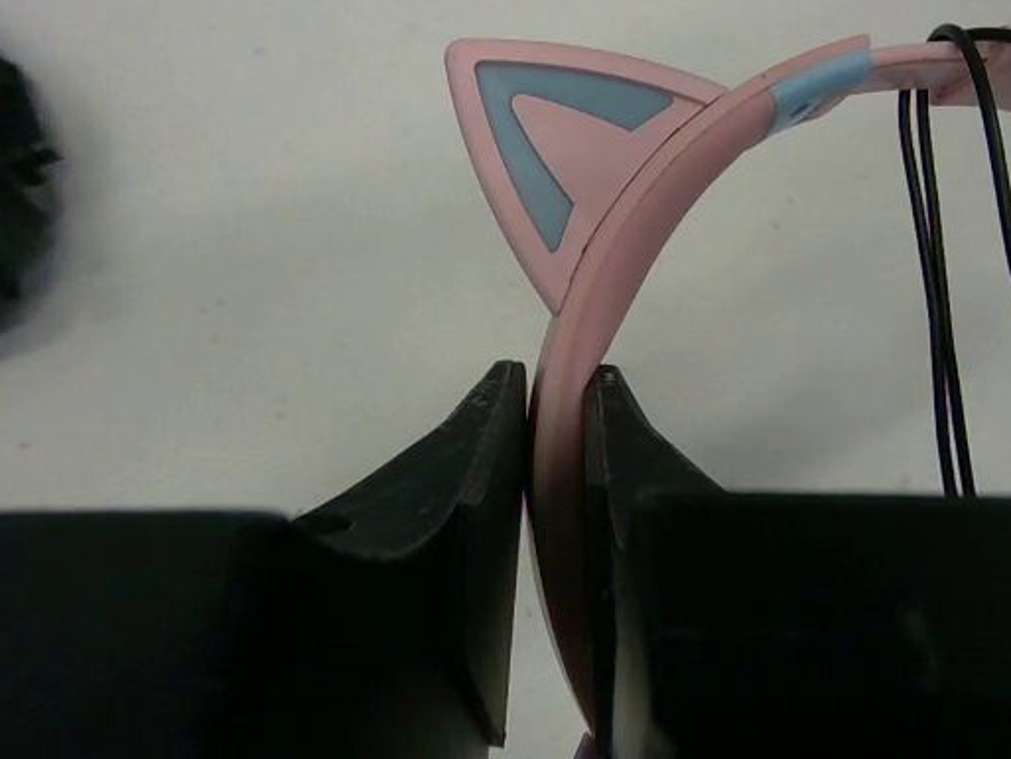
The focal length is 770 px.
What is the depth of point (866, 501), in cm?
3.5
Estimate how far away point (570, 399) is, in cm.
12.8
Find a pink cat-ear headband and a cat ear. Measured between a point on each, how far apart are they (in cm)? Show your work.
Pink cat-ear headband: at (594, 146), depth ≈ 14.0 cm
Cat ear: at (560, 119), depth ≈ 14.1 cm
Gap across the image ≈ 0.8 cm
Depth gap = 14.1 - 14.0 = 0.1 cm
Straight-line distance = √(gap across the image² + depth gap²) = √(0.8² + 0.1²) = 0.8 cm
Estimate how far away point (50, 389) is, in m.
0.32
